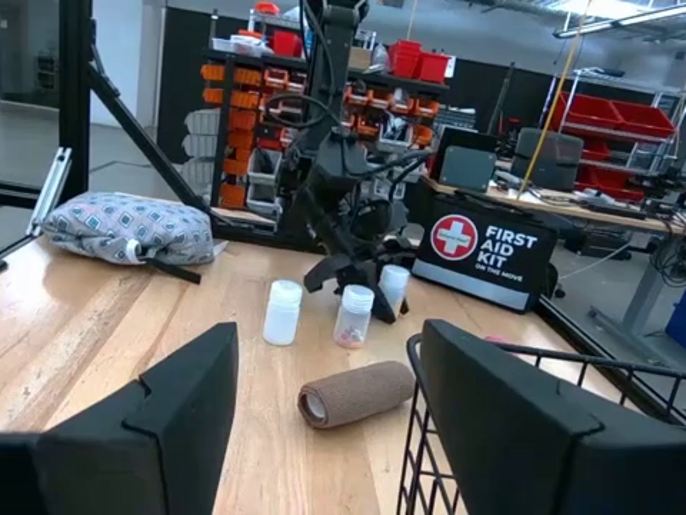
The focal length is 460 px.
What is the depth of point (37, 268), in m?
0.550
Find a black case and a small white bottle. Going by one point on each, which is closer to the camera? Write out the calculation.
Black case: at (489, 259), depth ~ 65.3 cm
Small white bottle: at (349, 334), depth ~ 49.0 cm
Depths: 49.0 < 65.3
Answer: small white bottle
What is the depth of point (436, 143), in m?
2.234
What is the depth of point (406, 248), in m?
0.626
